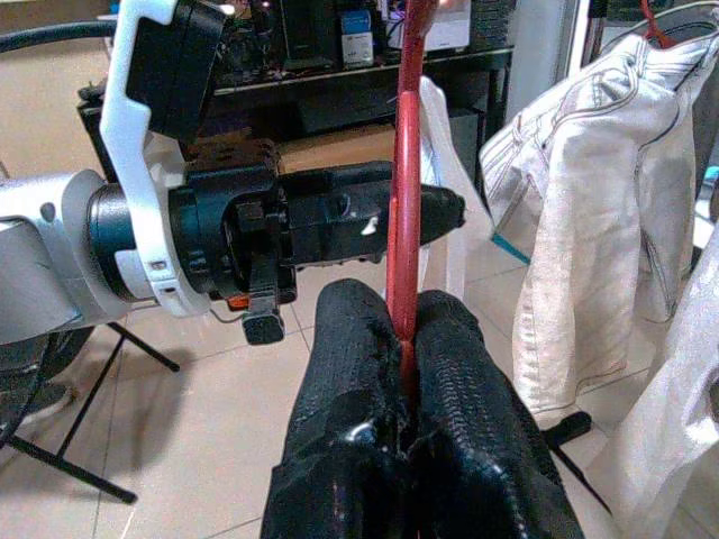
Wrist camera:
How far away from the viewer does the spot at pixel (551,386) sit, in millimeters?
roughly 530 millimeters
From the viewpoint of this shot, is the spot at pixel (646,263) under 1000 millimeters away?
yes
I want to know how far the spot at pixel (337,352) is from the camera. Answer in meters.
roughly 0.069 meters
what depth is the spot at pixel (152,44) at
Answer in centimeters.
roughly 12.1 centimeters
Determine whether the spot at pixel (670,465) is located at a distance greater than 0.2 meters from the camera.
yes
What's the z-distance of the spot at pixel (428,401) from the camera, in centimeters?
roughly 6.5 centimeters
